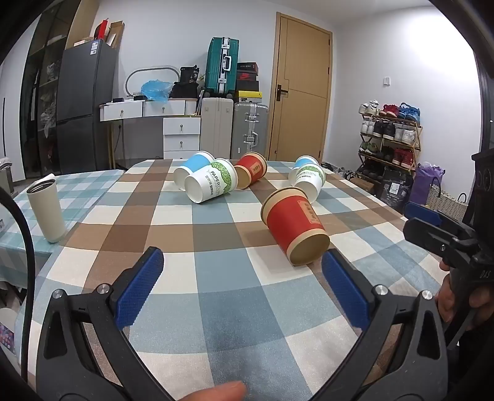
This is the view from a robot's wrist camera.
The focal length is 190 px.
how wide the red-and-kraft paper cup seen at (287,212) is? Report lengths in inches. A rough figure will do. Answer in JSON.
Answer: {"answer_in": 2}
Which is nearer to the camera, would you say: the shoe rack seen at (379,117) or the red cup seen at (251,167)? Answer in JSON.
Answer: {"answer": "red cup"}
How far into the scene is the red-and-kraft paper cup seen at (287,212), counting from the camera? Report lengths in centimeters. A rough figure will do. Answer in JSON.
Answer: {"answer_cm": 22}
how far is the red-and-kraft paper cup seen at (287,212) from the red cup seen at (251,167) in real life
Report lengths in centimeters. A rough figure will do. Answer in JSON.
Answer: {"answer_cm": 21}
